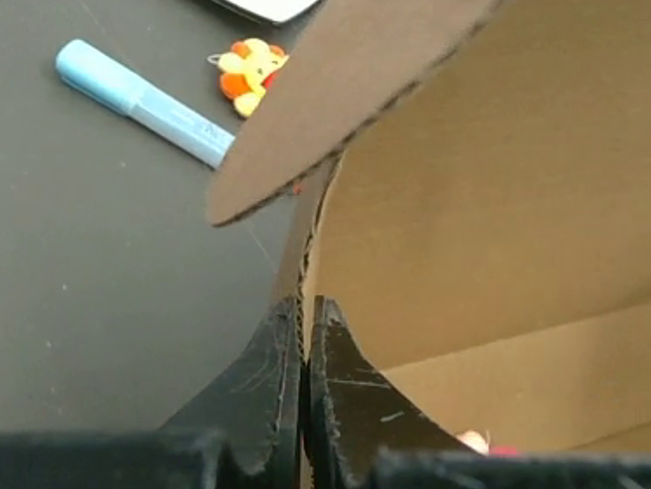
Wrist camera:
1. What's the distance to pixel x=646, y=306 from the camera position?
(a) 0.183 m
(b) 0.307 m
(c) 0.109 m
(b) 0.307 m
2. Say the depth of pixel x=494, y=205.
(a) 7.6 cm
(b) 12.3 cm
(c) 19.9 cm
(c) 19.9 cm
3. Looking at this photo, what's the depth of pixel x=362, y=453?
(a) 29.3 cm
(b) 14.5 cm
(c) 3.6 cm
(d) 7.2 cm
(d) 7.2 cm
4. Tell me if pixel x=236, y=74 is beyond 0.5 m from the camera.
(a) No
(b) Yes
(a) No
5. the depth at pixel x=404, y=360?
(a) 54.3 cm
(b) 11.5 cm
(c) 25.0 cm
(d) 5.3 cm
(c) 25.0 cm
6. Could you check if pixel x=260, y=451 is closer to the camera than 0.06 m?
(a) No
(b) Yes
(a) No
